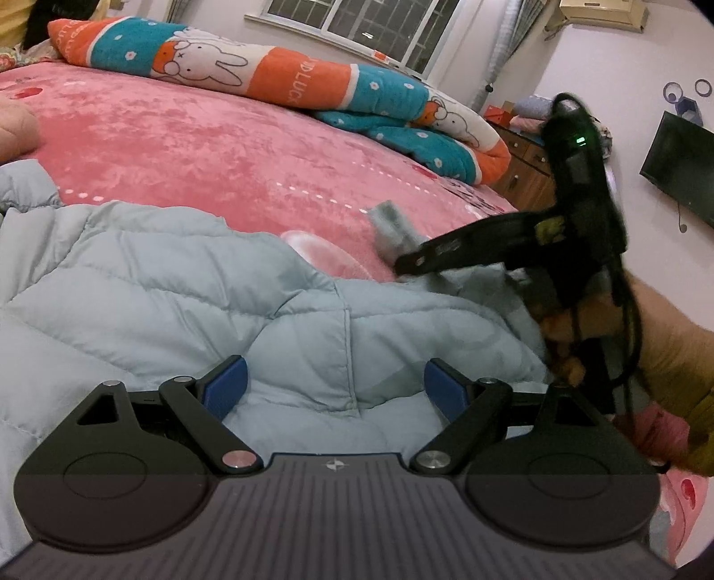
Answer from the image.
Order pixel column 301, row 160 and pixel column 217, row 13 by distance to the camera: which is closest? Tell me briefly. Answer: Pixel column 301, row 160 is the nearer one.
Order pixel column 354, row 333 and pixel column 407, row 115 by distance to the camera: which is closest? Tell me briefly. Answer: Pixel column 354, row 333 is the nearer one.
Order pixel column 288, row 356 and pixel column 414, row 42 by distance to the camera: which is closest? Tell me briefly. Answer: Pixel column 288, row 356 is the nearer one.
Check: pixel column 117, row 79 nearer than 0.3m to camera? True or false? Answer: false
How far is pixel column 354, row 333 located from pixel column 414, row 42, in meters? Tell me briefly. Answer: Straight line: 2.516m.
